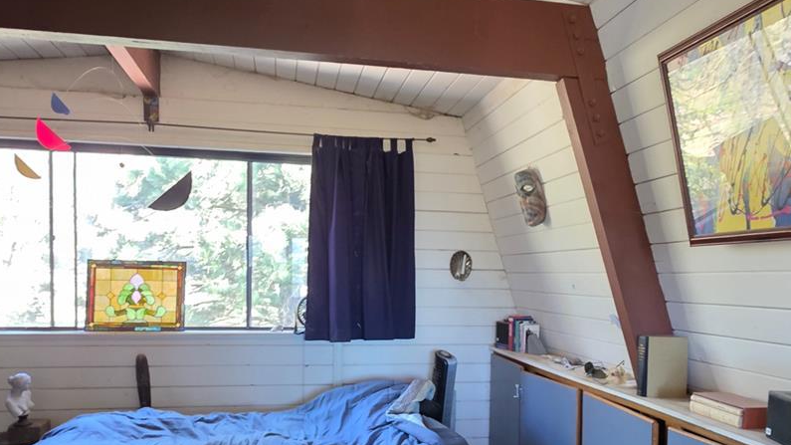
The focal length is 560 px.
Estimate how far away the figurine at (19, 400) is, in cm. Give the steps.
Endpoints: (19, 371), (19, 423)
Actual size ~ 27.0 cm
Size in pixels = 423 - 371 = 52 px
Distance = focal length * actual size / size in pixels = 560 * 27.0 / 52 = 290.8 cm
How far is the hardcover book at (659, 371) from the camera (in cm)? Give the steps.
Endpoints: (662, 335), (662, 399)
Actual size ~ 25.8 cm
Size in pixels = 399 - 335 = 64 px
Distance = focal length * actual size / size in pixels = 560 * 25.8 / 64 = 225.8 cm
